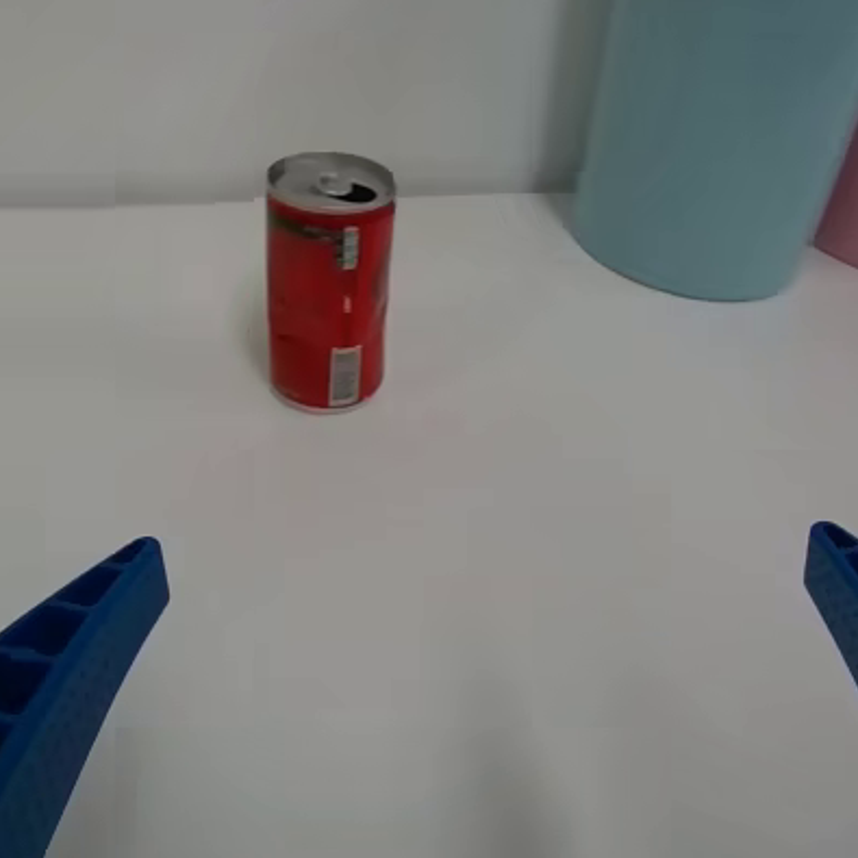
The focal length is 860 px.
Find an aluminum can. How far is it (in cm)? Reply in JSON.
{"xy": [326, 283], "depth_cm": 33.9}
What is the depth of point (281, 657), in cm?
25.7
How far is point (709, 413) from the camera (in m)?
0.40
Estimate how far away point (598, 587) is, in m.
0.30
